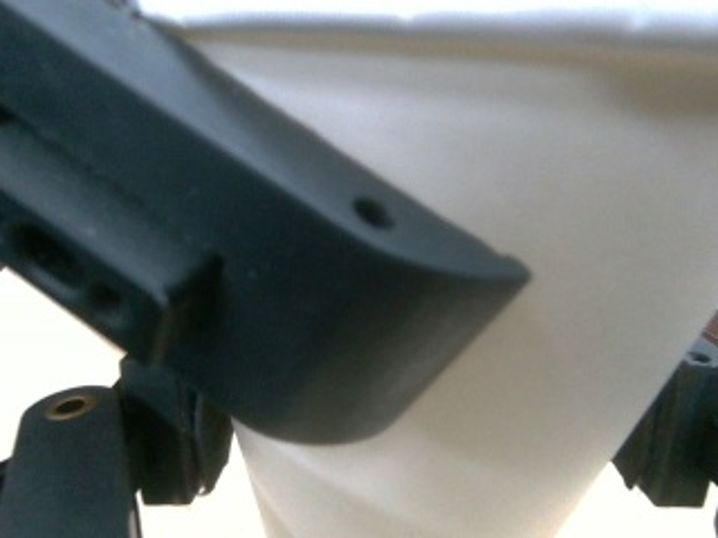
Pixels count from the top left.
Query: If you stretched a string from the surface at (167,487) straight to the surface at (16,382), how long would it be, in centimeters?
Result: 13.8 centimeters
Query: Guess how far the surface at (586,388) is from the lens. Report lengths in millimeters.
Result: 55 millimeters
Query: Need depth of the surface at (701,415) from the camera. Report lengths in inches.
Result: 2.9 inches
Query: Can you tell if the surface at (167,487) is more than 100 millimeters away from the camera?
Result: no
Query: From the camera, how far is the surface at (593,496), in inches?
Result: 6.2 inches
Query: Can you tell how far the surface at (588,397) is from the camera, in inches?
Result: 2.2 inches
